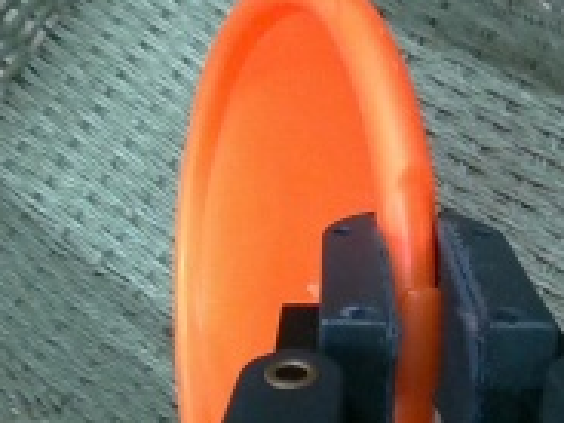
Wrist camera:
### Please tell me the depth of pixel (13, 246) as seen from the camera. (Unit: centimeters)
34.2

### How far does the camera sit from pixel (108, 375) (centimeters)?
30.1

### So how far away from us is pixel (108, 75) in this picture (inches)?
14.0

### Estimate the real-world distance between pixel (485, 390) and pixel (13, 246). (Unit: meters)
0.311

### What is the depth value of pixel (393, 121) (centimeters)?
9.8

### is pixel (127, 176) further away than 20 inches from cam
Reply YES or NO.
NO

